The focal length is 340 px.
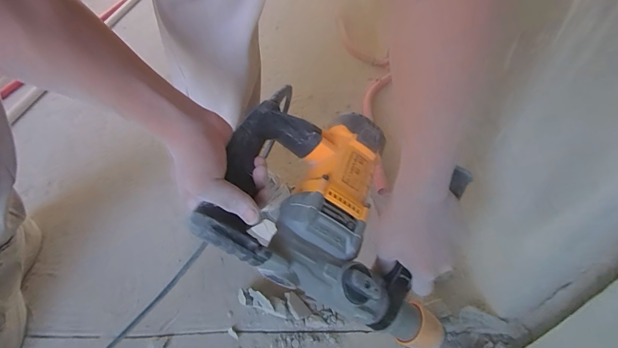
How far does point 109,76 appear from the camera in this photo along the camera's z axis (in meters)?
0.308

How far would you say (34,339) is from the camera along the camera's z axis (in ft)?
1.652

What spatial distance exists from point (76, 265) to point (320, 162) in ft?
1.623

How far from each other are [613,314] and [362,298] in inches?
9.02

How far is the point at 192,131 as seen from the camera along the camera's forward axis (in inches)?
13.39

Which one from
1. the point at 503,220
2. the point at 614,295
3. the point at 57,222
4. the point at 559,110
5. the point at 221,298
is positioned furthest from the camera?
the point at 57,222

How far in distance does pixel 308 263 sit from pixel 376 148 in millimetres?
170

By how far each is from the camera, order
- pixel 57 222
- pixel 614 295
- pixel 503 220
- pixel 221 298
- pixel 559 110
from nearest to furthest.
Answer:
pixel 614 295 → pixel 559 110 → pixel 503 220 → pixel 221 298 → pixel 57 222

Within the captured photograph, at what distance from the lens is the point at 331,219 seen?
39.2 centimetres

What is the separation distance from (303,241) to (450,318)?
301 millimetres

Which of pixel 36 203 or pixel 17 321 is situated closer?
pixel 17 321

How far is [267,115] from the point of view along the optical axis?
1.338 ft

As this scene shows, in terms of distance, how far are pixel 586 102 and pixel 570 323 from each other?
23.5cm

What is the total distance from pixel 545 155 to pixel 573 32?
130mm

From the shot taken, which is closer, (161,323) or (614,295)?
(614,295)

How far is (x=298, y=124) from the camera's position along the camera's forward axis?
0.422 meters

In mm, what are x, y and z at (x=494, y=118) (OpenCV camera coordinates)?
(255, -77, 493)

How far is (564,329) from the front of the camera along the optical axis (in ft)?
1.304

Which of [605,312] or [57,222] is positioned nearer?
[605,312]

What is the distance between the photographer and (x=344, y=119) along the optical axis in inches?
17.86

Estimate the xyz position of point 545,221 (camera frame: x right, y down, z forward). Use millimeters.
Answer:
(278, 56, 423)

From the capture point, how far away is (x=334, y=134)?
1.454ft

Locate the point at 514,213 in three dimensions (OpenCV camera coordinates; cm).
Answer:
(27.2, 5.3, 47.4)
